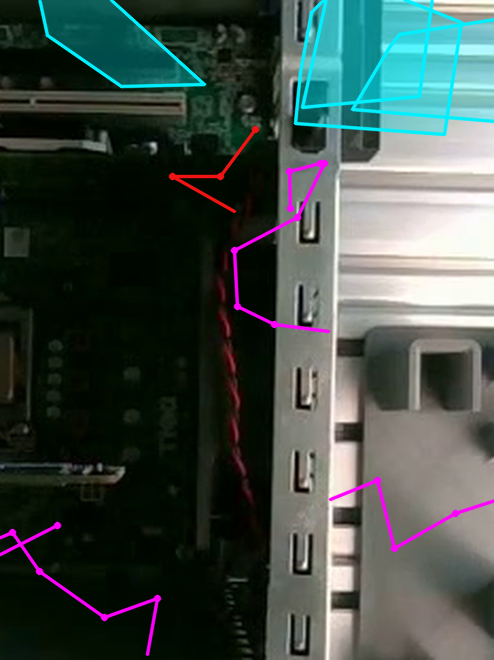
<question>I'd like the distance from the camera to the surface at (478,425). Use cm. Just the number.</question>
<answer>39.9</answer>
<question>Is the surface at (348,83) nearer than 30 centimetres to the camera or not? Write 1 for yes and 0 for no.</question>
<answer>1</answer>
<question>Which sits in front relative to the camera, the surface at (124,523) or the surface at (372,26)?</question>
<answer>surface at (372,26)</answer>
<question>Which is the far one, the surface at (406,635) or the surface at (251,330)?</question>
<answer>surface at (406,635)</answer>
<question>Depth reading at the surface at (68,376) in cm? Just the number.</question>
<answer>36.7</answer>
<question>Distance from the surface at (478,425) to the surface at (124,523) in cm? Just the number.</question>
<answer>17.0</answer>
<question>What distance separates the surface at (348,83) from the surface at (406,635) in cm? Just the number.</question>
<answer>25.5</answer>
